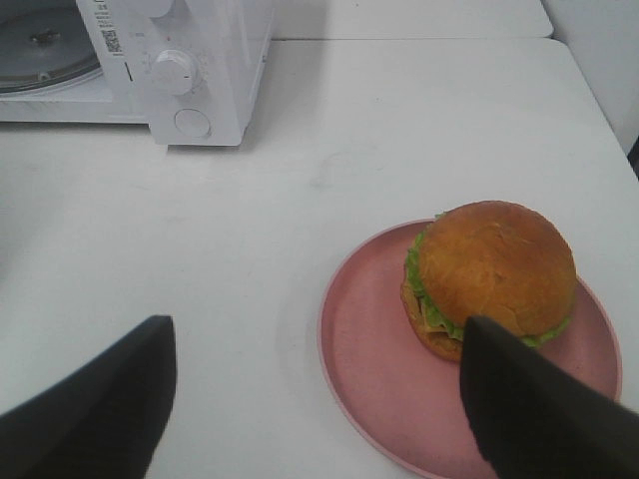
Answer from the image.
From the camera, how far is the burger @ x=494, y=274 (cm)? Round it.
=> 30
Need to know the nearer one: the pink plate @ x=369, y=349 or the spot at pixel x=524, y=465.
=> spot at pixel x=524, y=465
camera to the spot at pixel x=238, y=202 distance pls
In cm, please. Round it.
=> 49
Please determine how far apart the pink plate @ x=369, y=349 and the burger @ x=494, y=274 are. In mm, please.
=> 116
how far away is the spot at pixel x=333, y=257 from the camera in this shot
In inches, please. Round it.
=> 17
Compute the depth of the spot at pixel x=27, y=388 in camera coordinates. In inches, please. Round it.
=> 15
